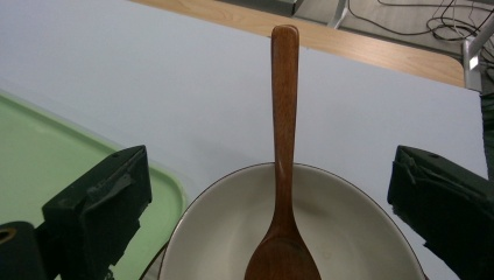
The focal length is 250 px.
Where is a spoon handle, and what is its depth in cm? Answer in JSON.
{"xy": [283, 36], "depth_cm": 14.4}
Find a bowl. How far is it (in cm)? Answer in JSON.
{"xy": [357, 244], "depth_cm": 14.4}
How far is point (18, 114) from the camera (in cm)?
25.9
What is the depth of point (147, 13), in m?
0.395
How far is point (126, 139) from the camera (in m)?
0.245
